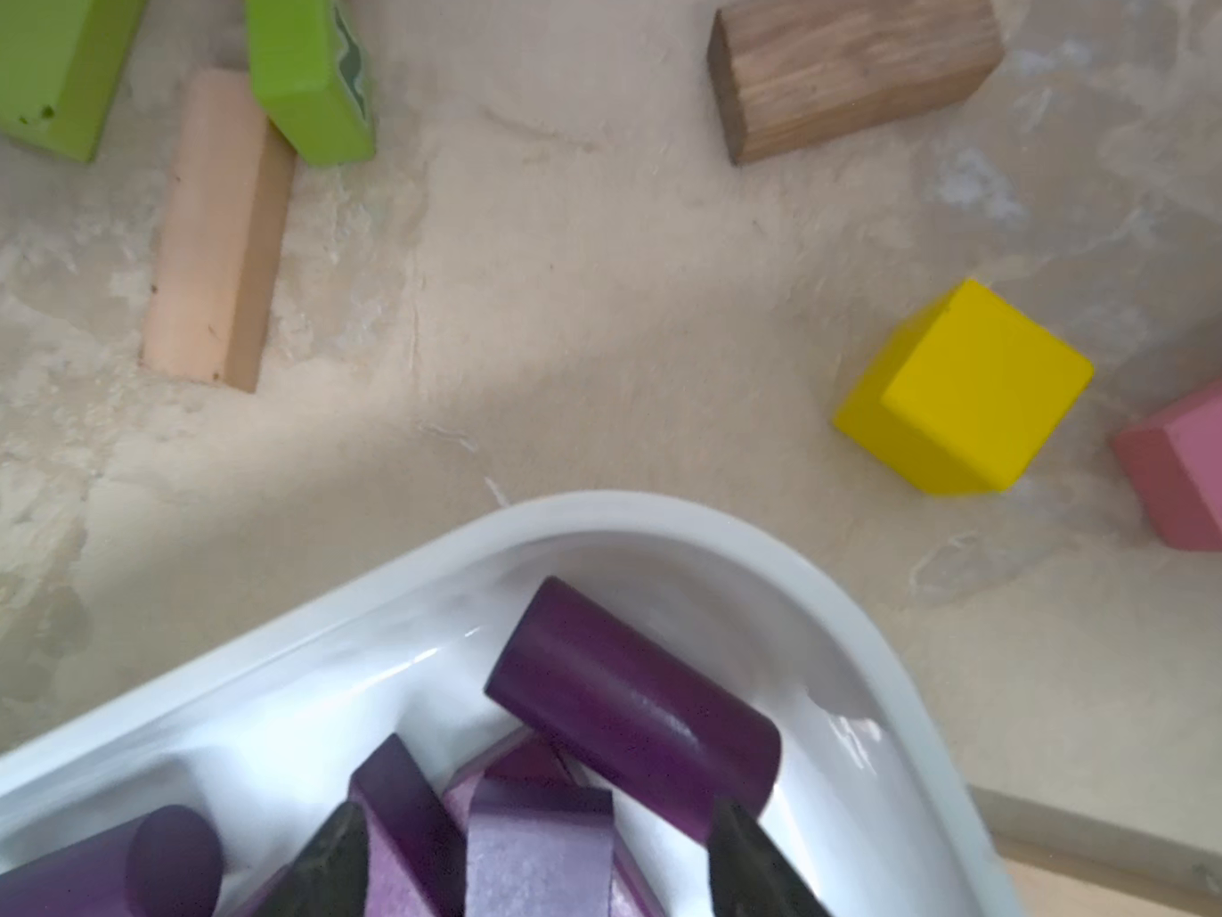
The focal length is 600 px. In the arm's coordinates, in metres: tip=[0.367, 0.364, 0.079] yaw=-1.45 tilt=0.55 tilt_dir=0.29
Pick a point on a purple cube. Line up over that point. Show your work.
Purple cube: pixel (538, 884)
Going straight down, the gripper lands at: (563, 760)
Gap right in the picture: about -0.005 m
Gap up in the picture: about -0.023 m
Picture right, in the arm's axes = (cos(yaw), sin(yaw)) = (cos(-1.45), sin(-1.45)) = (0.121, -0.993)
Picture up, in the arm's axes = (-sin(yaw), cos(yaw)) = (0.993, 0.121)
Move = gap right * picture right + gap up * picture up = -0.005 * (0.121, -0.993) + (-0.023) * (0.993, 0.121) = (-0.023, 0.002) m
Target = tip + move = (0.367, 0.364) + (-0.023, 0.002) = (0.344, 0.366) m
Length of the move = sqrt((-0.023)^2 + 0.002^2) = 0.023 m
Lined up before the move (within 0.02 m)? 0.023 >= 0.02, so no
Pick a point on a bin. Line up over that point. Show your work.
Bin: pixel (889, 680)
Going straight down, the gripper lands at: (563, 760)
Gap right in the picture: about 0.051 m
Gap up in the picture: about 0.027 m
Picture right, in the arm's axes = (cos(yaw), sin(yaw)) = (cos(-1.45), sin(-1.45)) = (0.121, -0.993)
Picture up, in the arm's axes = (-sin(yaw), cos(yaw)) = (0.993, 0.121)
Move = gap right * picture right + gap up * picture up = 0.051 * (0.121, -0.993) + 0.027 * (0.993, 0.121) = (0.033, -0.047) m
Target = tip + move = (0.367, 0.364) + (0.033, -0.047) = (0.400, 0.317) m
Length of the move = sqrt(0.033^2 + (-0.047)^2) = 0.057 m
Lined up before the move (within 0.02 m)? 0.057 >= 0.02, so no
